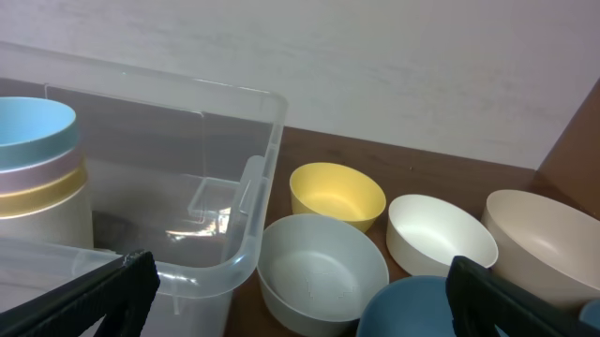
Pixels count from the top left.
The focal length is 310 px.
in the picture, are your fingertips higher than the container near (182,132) No.
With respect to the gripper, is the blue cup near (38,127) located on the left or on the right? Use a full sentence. Relative to the gripper, the blue cup near (38,127) is on the left.
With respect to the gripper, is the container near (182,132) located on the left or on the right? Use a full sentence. Relative to the gripper, the container near (182,132) is on the left.
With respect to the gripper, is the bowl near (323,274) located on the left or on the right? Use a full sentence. Relative to the gripper, the bowl near (323,274) is on the right.
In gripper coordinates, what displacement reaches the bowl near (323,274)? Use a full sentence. The hand-frame displacement from the fingertips to the bowl near (323,274) is 2.6cm to the right, 15.2cm down and 16.0cm forward.
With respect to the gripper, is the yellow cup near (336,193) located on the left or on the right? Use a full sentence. Relative to the gripper, the yellow cup near (336,193) is on the right.
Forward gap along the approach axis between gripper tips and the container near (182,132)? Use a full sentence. Ignoring sideways offset, the container near (182,132) is ahead of the fingertips along the tool axis by 27.4cm.
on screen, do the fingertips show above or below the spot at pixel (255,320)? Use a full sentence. The fingertips appear above the spot at pixel (255,320) in the photo.
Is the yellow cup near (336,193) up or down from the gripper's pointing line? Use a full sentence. In the gripper's frame, pointing straight at the yellow cup near (336,193) requires the gripper to move down.
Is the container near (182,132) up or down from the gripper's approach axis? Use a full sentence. To aim directly at the container near (182,132), the end effector must shift, in its own frame, down.
